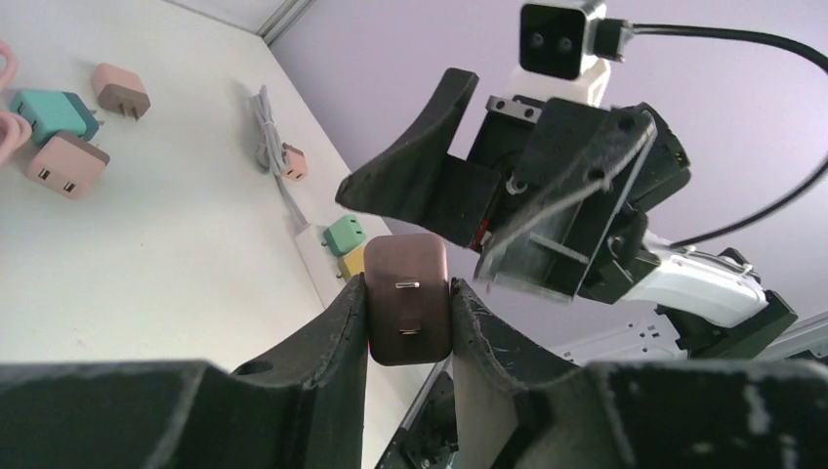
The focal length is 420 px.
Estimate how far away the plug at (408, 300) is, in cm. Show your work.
Real span ~ 3.9 cm
Edge pixels: (404, 235), (412, 363)
Apparent span = sqrt((412 - 404)**2 + (363 - 235)**2) = 128 px
Distance = focal length * real span / apparent span = 420 * 3.9 / 128 = 12.8 cm
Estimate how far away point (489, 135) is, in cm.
26.9
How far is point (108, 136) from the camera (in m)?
0.42
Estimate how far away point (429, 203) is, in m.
0.27
